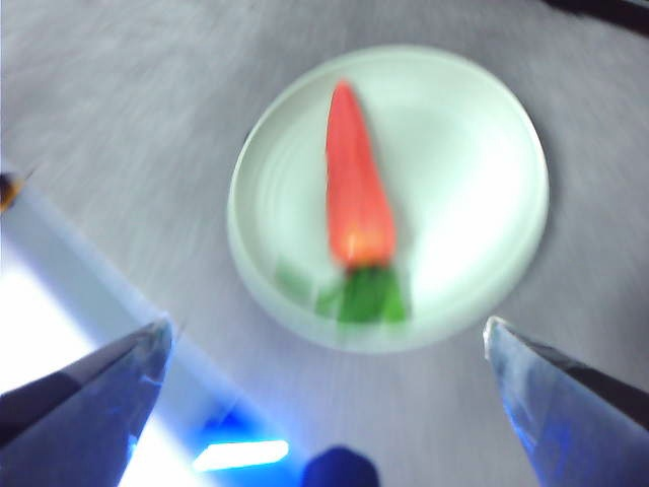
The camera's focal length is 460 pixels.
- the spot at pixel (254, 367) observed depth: 30.4 centimeters.
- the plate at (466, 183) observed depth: 29.4 centimeters.
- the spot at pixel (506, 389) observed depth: 9.7 centimeters.
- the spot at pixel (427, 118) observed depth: 31.6 centimeters.
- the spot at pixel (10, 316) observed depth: 38.0 centimeters.
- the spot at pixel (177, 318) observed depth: 32.9 centimeters.
